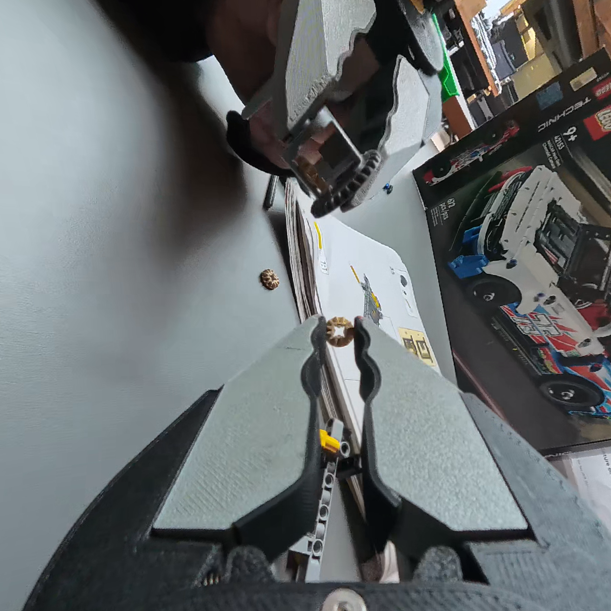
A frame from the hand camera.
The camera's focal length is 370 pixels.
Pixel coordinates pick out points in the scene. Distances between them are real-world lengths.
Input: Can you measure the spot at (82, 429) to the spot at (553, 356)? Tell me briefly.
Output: 407 mm
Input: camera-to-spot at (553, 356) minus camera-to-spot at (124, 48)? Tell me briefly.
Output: 126 mm, approximately.
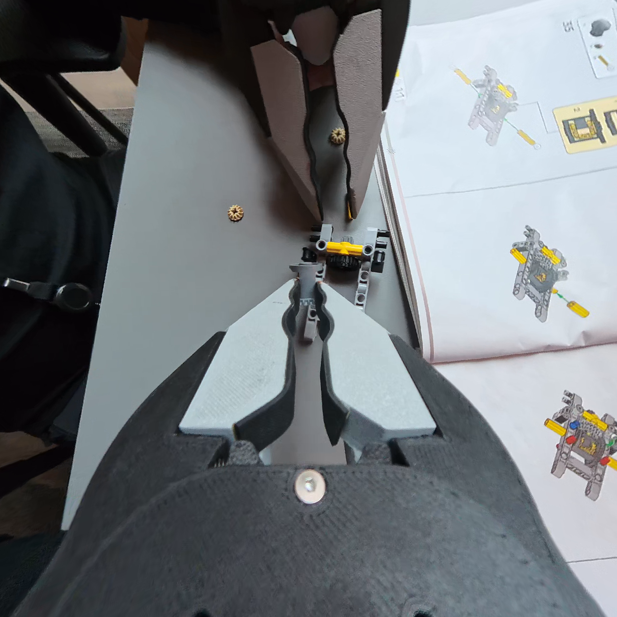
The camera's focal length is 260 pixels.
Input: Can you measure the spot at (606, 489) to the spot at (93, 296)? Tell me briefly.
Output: 459 mm
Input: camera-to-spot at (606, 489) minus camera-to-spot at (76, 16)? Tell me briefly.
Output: -105 mm, approximately.
